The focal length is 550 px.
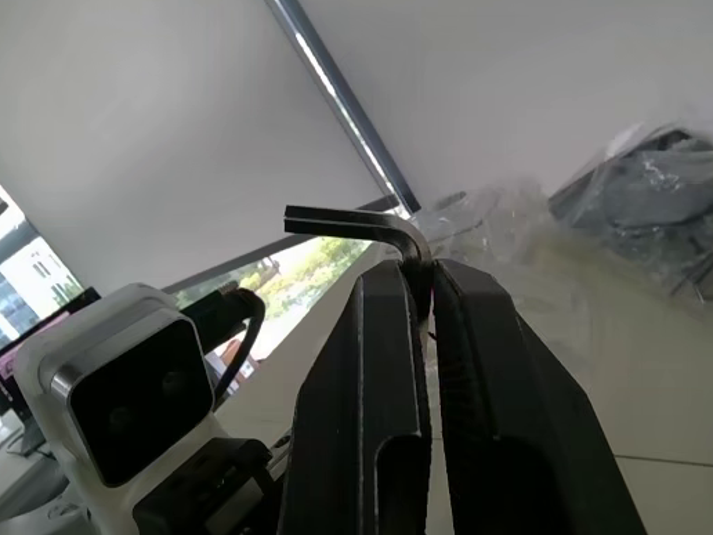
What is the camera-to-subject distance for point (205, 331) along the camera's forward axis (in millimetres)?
184

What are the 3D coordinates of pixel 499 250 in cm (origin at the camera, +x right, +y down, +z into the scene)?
(15.2, -1.8, 58.5)

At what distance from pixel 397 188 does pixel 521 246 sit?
54.0cm

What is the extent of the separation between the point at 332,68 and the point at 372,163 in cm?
19.4

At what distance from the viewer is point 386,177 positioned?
107.2cm

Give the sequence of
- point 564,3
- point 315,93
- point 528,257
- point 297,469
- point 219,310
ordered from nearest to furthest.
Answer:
point 297,469 < point 219,310 < point 528,257 < point 564,3 < point 315,93

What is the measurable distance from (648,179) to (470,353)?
487 millimetres

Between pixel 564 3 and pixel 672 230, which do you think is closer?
pixel 672 230

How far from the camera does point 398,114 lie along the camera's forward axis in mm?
1008

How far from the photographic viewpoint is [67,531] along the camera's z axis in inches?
8.00

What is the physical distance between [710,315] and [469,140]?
0.636 metres

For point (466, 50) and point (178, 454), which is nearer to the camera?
point (178, 454)

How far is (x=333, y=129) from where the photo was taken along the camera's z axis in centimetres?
106.6

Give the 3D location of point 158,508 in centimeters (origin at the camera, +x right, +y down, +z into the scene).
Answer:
(-5.7, 6.9, 15.9)

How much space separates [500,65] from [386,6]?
0.709 feet

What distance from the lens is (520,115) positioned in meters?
0.874

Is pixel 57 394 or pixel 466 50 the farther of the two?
pixel 466 50

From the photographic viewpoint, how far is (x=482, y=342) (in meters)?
0.072

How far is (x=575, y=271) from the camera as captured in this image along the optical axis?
506 millimetres

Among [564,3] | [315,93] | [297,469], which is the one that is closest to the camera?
[297,469]

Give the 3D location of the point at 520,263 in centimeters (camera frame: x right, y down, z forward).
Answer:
(16.5, -0.5, 55.5)

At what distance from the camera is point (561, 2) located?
737 millimetres
